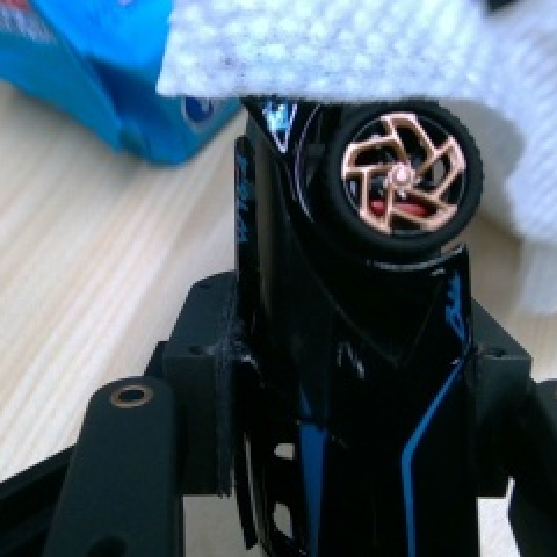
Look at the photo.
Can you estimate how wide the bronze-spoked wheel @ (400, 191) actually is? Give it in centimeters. 2.3 cm
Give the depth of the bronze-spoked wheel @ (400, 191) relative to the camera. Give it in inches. 2.8 in
